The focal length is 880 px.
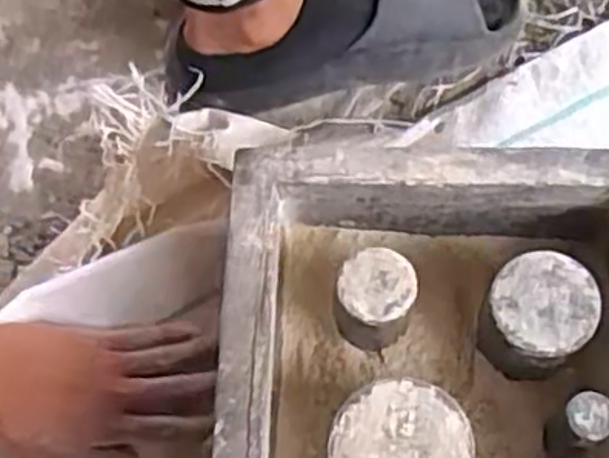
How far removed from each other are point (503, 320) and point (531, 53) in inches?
10.69

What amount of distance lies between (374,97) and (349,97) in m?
0.018

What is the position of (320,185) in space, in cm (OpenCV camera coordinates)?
(0.9, -2.4, 49.4)

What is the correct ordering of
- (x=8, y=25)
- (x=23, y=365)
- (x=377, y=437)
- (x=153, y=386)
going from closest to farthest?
(x=377, y=437), (x=23, y=365), (x=153, y=386), (x=8, y=25)

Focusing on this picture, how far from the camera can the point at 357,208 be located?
0.515 m

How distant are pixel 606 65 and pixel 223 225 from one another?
0.304m

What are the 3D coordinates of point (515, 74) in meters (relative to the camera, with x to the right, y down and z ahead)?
(0.154, -0.112, 0.639)

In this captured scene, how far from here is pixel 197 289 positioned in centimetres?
58.7

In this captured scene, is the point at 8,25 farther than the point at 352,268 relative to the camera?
Yes

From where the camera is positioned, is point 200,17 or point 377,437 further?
point 200,17

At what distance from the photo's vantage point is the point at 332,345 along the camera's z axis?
0.519m

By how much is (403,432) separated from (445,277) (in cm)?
12.3

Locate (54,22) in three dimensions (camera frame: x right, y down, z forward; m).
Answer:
(-0.186, -0.153, 0.687)

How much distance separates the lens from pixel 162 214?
23.14 inches

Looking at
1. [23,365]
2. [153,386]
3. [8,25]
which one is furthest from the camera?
[8,25]

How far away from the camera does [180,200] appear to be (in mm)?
595

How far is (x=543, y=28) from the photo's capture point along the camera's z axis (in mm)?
656

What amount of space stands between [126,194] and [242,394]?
0.181m

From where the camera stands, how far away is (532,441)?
0.498m

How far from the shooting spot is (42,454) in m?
0.510

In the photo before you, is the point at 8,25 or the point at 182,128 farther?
the point at 8,25

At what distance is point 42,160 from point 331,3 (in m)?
0.234

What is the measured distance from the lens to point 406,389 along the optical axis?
1.462ft
